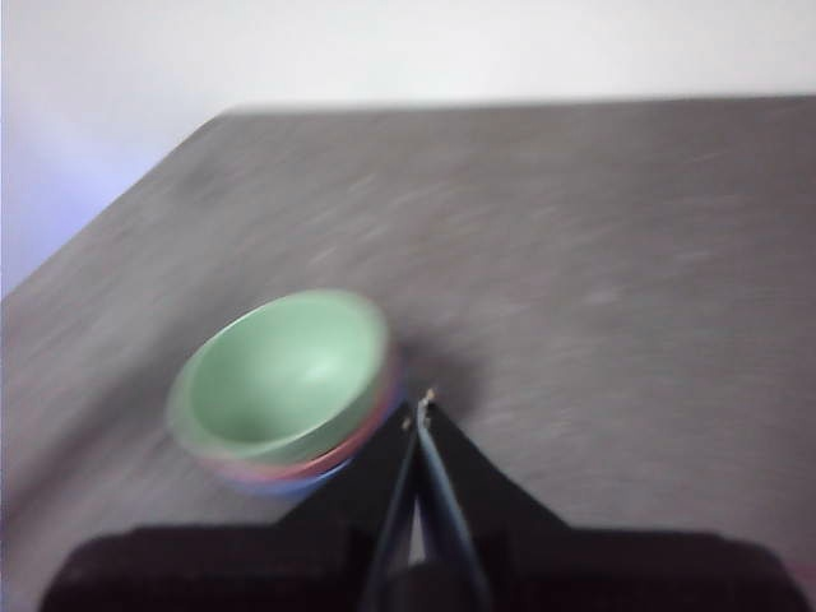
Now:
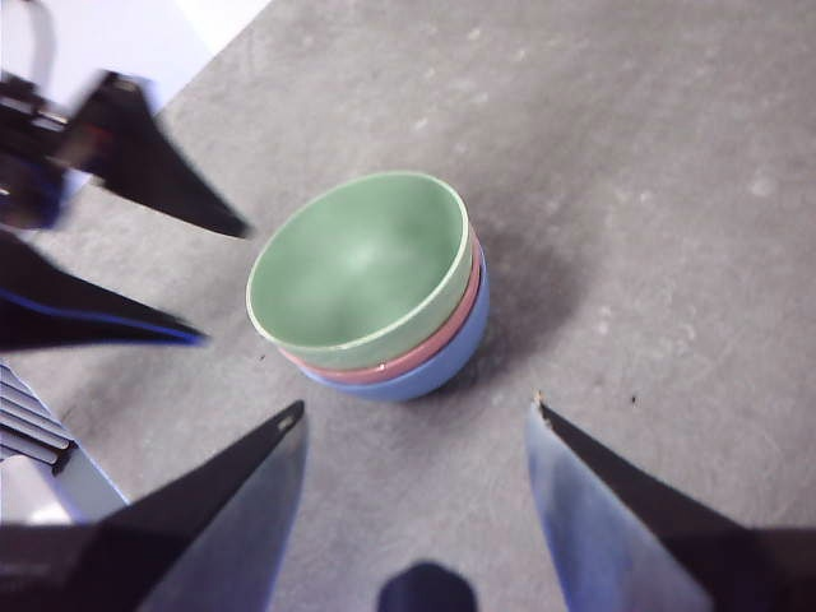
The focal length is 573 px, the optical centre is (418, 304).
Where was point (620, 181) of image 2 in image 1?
[495, 296]
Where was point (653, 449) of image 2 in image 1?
hidden
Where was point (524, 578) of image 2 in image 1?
out of view
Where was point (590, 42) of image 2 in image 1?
[459, 190]
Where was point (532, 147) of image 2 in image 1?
[421, 271]
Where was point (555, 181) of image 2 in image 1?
[443, 298]
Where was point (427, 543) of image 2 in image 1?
out of view
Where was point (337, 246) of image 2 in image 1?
[259, 362]
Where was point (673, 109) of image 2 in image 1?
[528, 239]
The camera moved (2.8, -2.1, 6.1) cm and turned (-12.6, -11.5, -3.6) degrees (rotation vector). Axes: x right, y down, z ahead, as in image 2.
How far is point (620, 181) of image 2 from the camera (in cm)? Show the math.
Same point in image 1: (495, 296)
Lens distortion: small
Corrected for the turn = (495, 296) rotated by (12.6, 11.5, 3.6) degrees = (626, 173)
Shift in y = 173 - 181 = -8 px, too small to triangulate
Depth ≈ 45.3 cm
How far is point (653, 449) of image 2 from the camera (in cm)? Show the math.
Same point in image 1: hidden, so can't triangulate
Depth ≈ 33.7 cm
